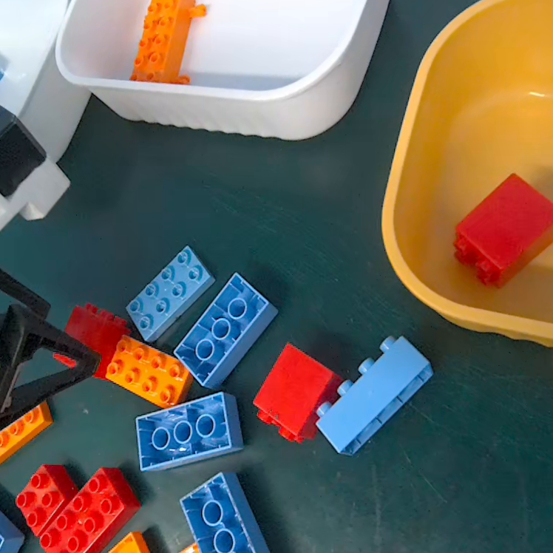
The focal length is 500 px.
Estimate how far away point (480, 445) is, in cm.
26.4
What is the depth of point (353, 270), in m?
0.32
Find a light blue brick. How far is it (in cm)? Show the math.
Position in the image: (236, 319)
Edge pixels: (192, 373), (257, 292)
Span in pixels = sqrt((257 - 192)^2 + (373 - 292)^2) = 104 px
Physical span ≈ 6.6 cm
Depth = focal length * physical span / span in pixels = 500 * 6.6 / 104 = 31.7 cm
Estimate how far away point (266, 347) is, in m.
0.33
